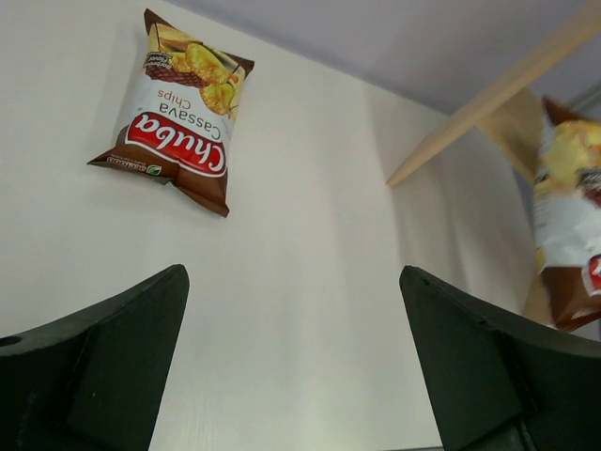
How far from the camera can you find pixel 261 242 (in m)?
0.532

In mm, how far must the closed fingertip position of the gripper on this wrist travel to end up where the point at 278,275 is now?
377

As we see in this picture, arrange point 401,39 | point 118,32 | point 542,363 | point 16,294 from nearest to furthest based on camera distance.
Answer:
1. point 542,363
2. point 16,294
3. point 118,32
4. point 401,39

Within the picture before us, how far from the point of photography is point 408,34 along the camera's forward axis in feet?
2.355

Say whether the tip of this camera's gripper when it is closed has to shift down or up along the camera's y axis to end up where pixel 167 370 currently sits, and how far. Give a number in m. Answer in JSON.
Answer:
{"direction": "down", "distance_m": 0.030}

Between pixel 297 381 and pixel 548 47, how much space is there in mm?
537

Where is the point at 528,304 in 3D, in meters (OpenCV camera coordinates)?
(0.458, 0.154, 0.734)

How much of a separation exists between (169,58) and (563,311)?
575 millimetres

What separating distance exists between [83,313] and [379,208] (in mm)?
608

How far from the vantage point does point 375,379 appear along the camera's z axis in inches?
20.66

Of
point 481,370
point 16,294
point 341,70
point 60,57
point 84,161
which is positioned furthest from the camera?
point 341,70

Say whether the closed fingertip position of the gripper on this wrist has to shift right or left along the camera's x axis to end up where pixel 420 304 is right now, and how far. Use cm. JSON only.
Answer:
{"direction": "right", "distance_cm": 4.4}

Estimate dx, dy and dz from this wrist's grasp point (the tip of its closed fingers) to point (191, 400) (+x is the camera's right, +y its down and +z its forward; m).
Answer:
(-0.124, 0.176, 0.263)

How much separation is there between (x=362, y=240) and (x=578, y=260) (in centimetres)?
29.8

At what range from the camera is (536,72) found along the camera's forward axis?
1.498 ft

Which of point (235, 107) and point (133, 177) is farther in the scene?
point (235, 107)

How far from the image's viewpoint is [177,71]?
0.486 meters

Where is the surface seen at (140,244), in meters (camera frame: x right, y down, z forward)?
(-0.202, 0.020, 0.456)

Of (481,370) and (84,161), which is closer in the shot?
(481,370)

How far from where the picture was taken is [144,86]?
1.531ft

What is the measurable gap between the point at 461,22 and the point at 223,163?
55.2cm

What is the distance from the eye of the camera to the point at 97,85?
1.688ft

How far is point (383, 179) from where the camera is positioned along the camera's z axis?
70.0cm

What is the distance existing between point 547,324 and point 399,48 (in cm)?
60.4

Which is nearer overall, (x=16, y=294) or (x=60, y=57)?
(x=16, y=294)

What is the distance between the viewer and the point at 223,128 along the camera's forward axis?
512 millimetres

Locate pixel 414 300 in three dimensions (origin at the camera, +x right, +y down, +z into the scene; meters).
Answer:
(0.042, 0.027, 0.137)
